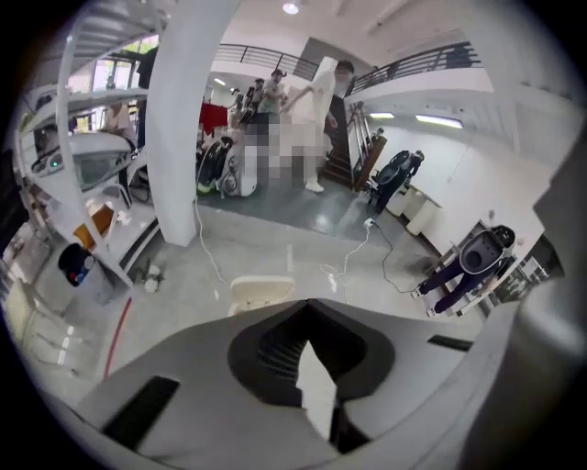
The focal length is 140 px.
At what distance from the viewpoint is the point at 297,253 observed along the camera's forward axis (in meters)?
1.20

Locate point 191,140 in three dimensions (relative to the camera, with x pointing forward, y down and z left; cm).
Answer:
(58.9, -52.5, 62.9)

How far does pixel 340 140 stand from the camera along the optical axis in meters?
3.11

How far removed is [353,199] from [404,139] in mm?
2673

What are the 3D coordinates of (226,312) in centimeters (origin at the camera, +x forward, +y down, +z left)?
(66.8, 45.9, 42.3)

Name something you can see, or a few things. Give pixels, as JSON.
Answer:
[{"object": "lid", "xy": [260, 292]}]

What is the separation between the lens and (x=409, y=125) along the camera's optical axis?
248.0 centimetres

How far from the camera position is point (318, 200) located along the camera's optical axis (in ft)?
5.22

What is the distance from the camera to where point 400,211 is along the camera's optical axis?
256.4 centimetres

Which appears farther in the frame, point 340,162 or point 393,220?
point 340,162

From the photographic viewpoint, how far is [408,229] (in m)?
2.24

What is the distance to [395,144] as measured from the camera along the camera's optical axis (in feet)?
9.75

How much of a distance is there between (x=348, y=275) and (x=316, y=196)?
970 millimetres

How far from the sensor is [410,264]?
1634mm

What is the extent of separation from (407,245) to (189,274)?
2.39 m

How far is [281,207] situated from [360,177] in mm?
2206

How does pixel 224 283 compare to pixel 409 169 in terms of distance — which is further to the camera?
pixel 409 169

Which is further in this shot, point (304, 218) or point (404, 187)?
point (404, 187)
